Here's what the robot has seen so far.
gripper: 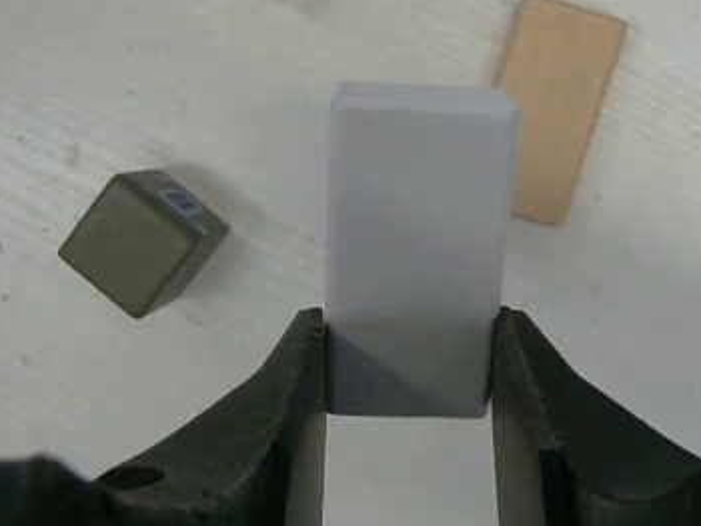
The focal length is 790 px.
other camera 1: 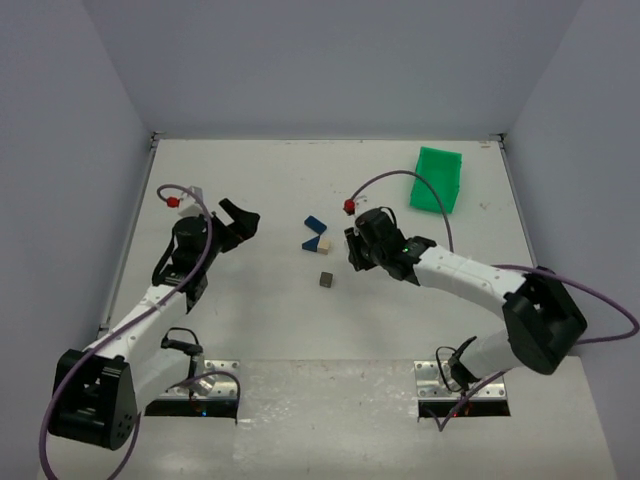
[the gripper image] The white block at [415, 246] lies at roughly 0.124 m from the camera.
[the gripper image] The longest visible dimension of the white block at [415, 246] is 0.057 m.
